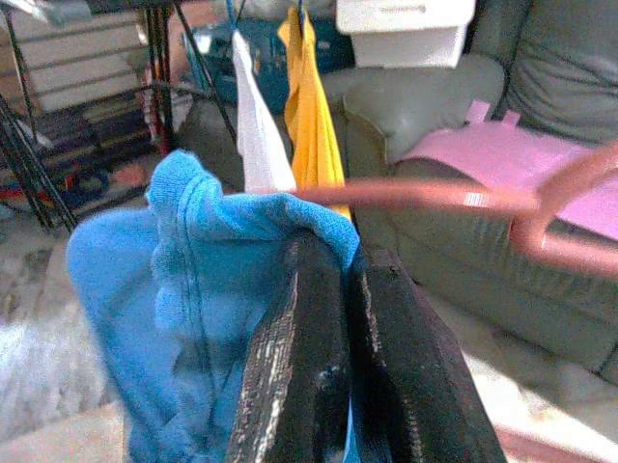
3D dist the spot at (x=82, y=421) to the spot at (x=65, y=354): 254 millimeters.
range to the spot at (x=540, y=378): 921 millimeters.
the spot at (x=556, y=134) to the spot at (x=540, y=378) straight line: 639 millimeters.
